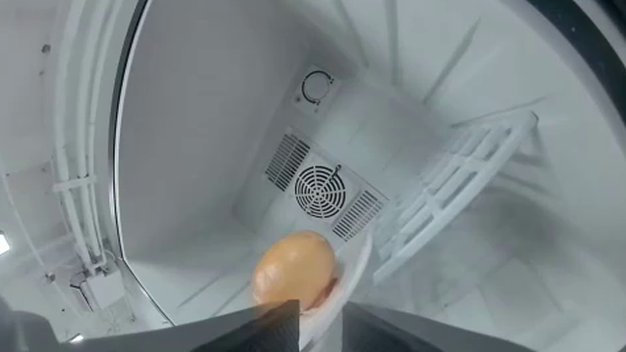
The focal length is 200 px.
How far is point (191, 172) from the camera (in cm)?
23.5
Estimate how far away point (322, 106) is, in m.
0.260
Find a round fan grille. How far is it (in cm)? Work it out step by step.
Position in the image: (319, 186)
Edges: (320, 166), (320, 218)
Span in pixels = 218 - 166 = 52 px
Actual span ~ 7.9 cm
Depth = focal length * actual span / span in pixels = 200 * 7.9 / 52 = 30.4 cm
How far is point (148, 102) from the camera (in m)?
0.130
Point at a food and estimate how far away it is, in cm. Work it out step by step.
Position in the image: (299, 268)
Edges: (258, 263), (334, 274)
Span in pixels = sqrt((334 - 258)**2 + (274 - 263)**2) = 77 px
Actual span ~ 6.0 cm
Depth = focal length * actual span / span in pixels = 200 * 6.0 / 77 = 15.6 cm
